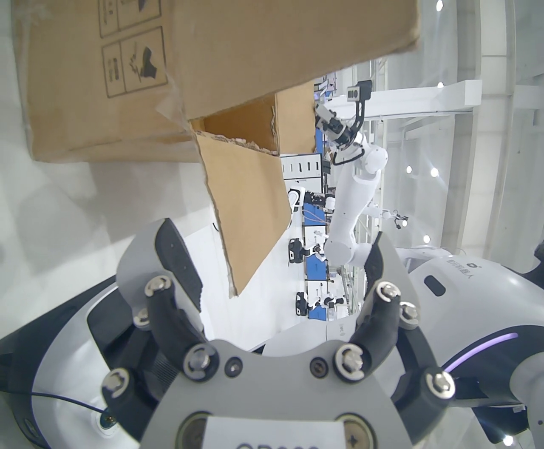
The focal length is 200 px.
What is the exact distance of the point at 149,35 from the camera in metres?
0.111

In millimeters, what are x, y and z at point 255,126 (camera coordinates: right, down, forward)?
(-45, -197, 405)

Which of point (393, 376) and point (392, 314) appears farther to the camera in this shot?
point (393, 376)

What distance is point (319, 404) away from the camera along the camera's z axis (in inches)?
2.00

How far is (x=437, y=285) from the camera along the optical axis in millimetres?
404

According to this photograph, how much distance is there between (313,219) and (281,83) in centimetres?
588.4

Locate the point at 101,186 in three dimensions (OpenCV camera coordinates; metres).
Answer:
(-0.199, -0.043, 0.220)

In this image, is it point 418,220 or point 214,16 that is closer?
point 214,16

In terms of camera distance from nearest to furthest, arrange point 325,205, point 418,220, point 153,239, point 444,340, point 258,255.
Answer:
1. point 153,239
2. point 258,255
3. point 444,340
4. point 325,205
5. point 418,220

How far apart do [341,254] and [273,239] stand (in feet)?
1.619

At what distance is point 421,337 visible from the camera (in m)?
0.074

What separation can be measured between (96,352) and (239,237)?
1.824ft

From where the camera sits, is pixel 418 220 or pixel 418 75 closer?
pixel 418 75

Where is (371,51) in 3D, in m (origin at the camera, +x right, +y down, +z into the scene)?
(0.030, -0.056, 0.062)

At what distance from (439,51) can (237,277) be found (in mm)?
6278

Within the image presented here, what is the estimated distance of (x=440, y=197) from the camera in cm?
493.2

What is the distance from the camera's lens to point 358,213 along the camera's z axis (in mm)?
628

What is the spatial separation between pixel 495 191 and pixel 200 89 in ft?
19.763

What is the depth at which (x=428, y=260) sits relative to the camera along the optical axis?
49.1cm

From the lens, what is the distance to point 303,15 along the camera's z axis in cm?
7.1

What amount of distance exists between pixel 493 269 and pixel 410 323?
0.463 m

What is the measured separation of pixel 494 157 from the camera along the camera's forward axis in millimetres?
3757

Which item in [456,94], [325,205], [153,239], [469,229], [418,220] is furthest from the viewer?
[418,220]
